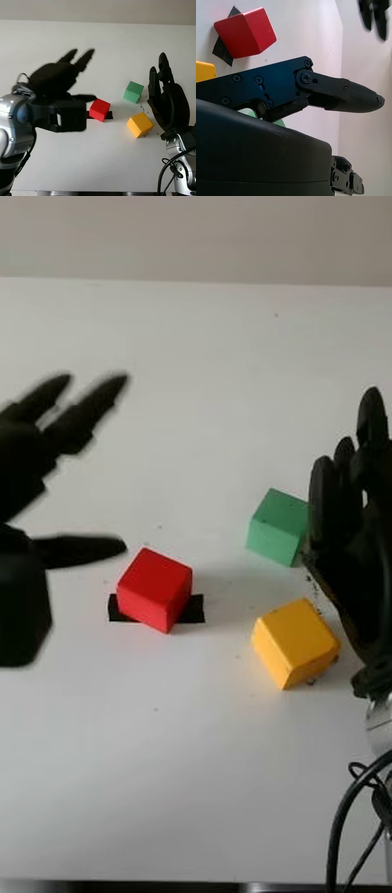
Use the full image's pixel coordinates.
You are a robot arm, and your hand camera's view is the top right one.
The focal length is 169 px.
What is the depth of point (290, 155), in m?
0.070
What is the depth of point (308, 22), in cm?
48.5
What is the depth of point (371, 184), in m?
0.652
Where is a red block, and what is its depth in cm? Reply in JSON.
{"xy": [245, 32], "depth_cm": 19.5}
